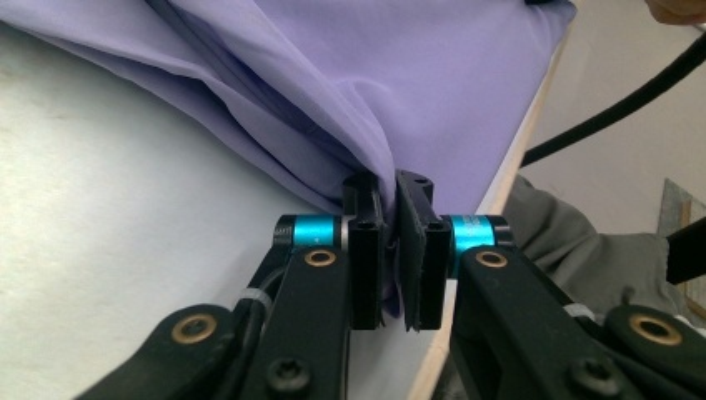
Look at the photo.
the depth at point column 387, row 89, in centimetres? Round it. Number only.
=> 16
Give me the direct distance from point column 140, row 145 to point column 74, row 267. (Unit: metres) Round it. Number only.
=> 0.04
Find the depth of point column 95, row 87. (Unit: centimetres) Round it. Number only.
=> 10
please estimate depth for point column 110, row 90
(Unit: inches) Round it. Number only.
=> 4
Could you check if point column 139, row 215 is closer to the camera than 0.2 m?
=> yep
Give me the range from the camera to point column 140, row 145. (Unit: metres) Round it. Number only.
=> 0.11
